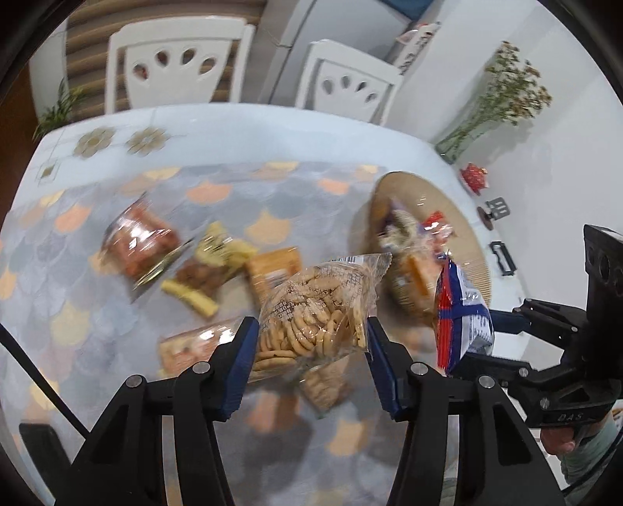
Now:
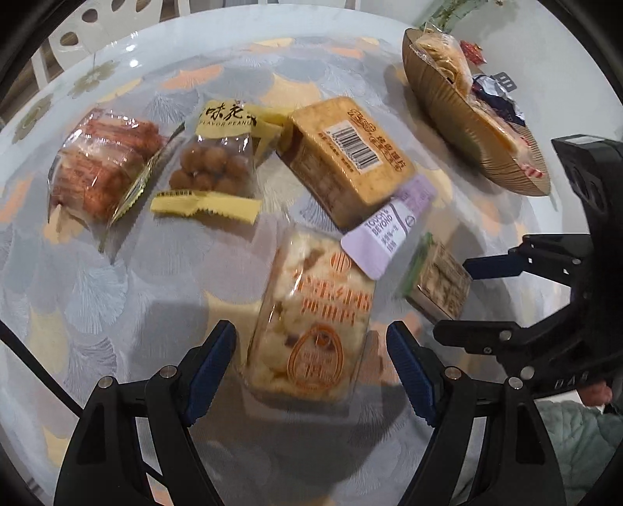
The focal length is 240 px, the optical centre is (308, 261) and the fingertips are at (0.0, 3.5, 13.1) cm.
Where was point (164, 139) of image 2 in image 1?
[179, 242]
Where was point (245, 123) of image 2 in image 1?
[223, 258]
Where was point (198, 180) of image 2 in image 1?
[190, 281]
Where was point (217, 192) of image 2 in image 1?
[199, 291]
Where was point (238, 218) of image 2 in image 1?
[204, 311]
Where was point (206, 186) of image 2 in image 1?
[194, 286]
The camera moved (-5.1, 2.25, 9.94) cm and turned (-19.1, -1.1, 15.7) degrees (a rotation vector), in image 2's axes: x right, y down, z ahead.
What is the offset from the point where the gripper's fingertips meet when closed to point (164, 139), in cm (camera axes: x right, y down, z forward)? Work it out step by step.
In image 1: (179, 242)
Lens distortion: too large to triangulate
Depth by eye ≈ 11.9 cm
Right of the camera ≈ -9.3 cm
Down from the camera ≈ -7.9 cm
Offset = (right, down, depth) − fingertips = (-9.3, -7.9, 11.9) − (0.0, 3.5, 13.1) = (-9.3, -11.4, -1.2) cm
Would the fingertips close on that exact spot? no
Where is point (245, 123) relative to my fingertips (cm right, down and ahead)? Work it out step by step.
In image 1: (223, 258)
Lens distortion: too large to triangulate
Depth by eye ≈ 11.1 cm
Right of the camera ≈ -3.4 cm
Down from the camera ≈ -7.4 cm
Offset = (right, down, depth) − fingertips = (-3.4, -7.4, 11.1) − (0.0, 3.5, 13.1) = (-3.4, -10.9, -2.0) cm
Would the fingertips close on that exact spot? no
